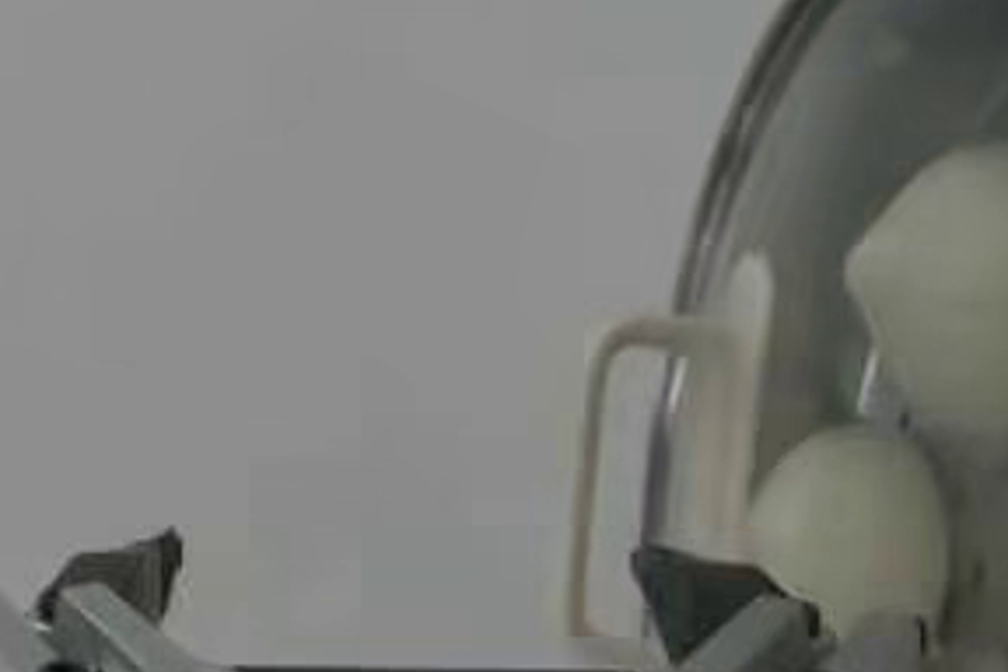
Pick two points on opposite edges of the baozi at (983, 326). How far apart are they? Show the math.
True size ~ 7.9 cm
Opposite edges: (983, 145), (983, 435)
Apparent size = 435 - 145 = 290 px
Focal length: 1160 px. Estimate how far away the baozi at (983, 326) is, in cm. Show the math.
Depth = focal length * true size / apparent size = 1160 * 7.9 / 290 = 31.6 cm
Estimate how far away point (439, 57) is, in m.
0.582
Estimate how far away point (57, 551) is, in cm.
58.2
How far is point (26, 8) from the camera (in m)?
0.576
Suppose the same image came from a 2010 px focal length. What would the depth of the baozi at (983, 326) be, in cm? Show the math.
Depth = focal length * true size / apparent size = 2010 * 7.9 / 290 = 54.8 cm
